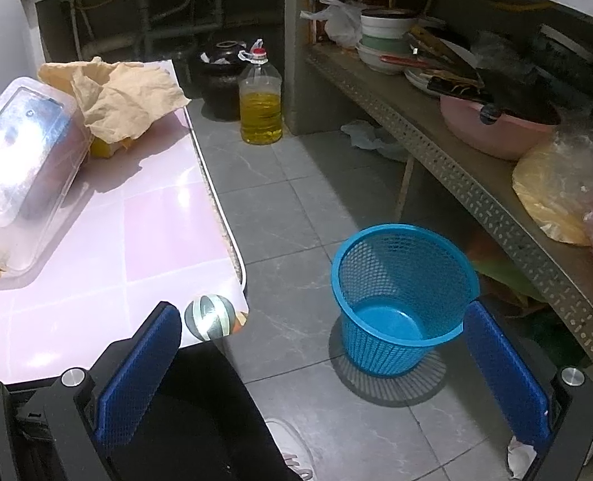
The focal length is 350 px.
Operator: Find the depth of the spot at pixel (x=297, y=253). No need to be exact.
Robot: ~34 inches.
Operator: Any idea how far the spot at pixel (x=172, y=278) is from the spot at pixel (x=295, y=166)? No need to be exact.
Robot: ~38 inches.
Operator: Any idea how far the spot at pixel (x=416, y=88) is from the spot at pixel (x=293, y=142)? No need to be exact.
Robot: ~23 inches.
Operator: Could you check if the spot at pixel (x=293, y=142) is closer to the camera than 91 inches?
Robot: Yes.
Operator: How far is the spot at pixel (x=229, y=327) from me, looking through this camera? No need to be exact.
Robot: ~8 inches.
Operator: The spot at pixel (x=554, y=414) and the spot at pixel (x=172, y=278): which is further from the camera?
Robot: The spot at pixel (x=172, y=278).
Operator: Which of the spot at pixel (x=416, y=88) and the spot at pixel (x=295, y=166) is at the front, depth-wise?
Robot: The spot at pixel (x=416, y=88).
